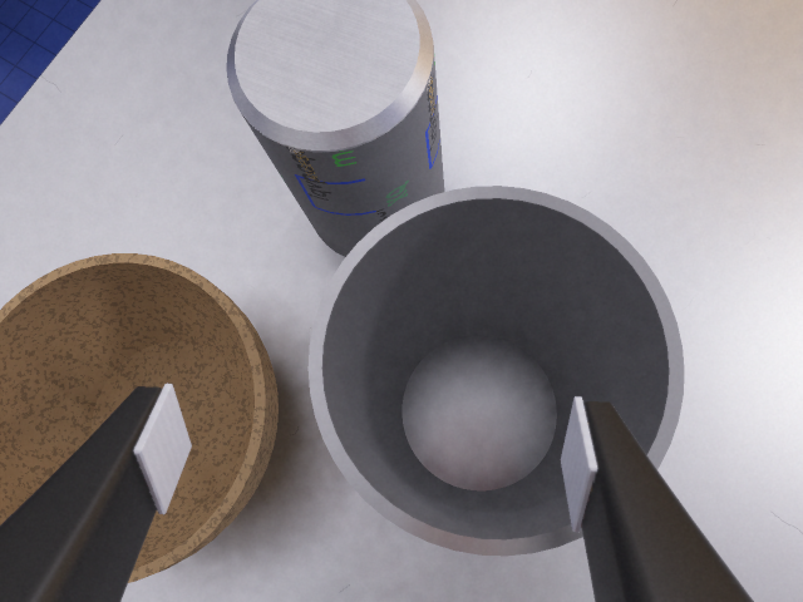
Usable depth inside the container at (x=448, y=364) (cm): 14.5
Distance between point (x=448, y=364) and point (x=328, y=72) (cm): 14.3
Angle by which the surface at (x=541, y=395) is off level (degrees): 0
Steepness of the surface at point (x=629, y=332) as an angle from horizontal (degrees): 88
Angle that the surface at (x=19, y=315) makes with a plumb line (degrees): 2
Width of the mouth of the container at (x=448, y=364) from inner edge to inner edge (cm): 7.7
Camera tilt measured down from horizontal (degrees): 75
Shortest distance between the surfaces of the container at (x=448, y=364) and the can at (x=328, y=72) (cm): 3.8
